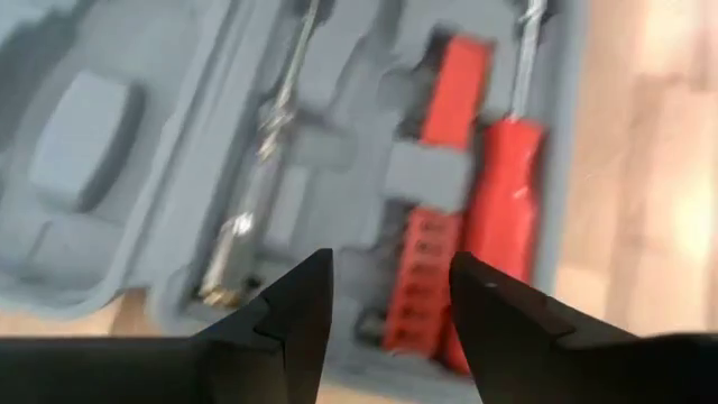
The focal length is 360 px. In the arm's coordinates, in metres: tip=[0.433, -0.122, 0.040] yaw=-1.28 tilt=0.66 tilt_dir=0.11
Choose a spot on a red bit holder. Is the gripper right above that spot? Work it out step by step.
Red bit holder: at (421, 269)
Going straight down, the gripper lands at: (382, 276)
Error right in the image ≈ 0.013 m
Error up in the image ≈ 0.002 m
Image right, in the arm's axes = (cos(yaw), sin(yaw)) = (cos(-1.28), sin(-1.28)) = (0.287, -0.958)
Image up, in the arm's axes = (-sin(yaw), cos(yaw)) = (0.958, 0.287)
Move = error right * image right + error up * image up = 0.013 * (0.287, -0.958) + 0.002 * (0.958, 0.287) = (0.006, -0.012) m
Target = tip + move = (0.433, -0.122) + (0.006, -0.012) = (0.439, -0.134) m
Distance to move = sqrt(0.006^2 + (-0.012)^2) = 0.013 m
Lined up (within 0.02 m)? 0.013 < 0.02, so yes
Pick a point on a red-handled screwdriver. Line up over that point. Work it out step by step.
Red-handled screwdriver: at (511, 168)
Going straight down, the gripper lands at: (382, 276)
Error right in the image ≈ 0.046 m
Error up in the image ≈ 0.037 m
Image right, in the arm's axes = (cos(yaw), sin(yaw)) = (cos(-1.28), sin(-1.28)) = (0.287, -0.958)
Image up, in the arm's axes = (-sin(yaw), cos(yaw)) = (0.958, 0.287)
Move = error right * image right + error up * image up = 0.046 * (0.287, -0.958) + 0.037 * (0.958, 0.287) = (0.049, -0.033) m
Target = tip + move = (0.433, -0.122) + (0.049, -0.033) = (0.482, -0.155) m
Distance to move = sqrt(0.049^2 + (-0.033)^2) = 0.059 m
Lined up before the move (within 0.02 m)? 0.059 >= 0.02, so no
